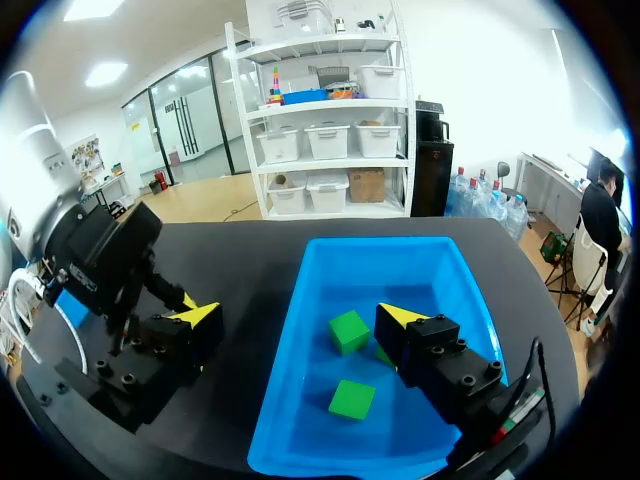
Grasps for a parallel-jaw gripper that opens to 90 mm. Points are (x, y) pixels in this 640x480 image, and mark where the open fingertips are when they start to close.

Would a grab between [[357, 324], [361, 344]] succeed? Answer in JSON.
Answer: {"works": false, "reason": "too_narrow"}

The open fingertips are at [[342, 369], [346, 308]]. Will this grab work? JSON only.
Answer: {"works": true}

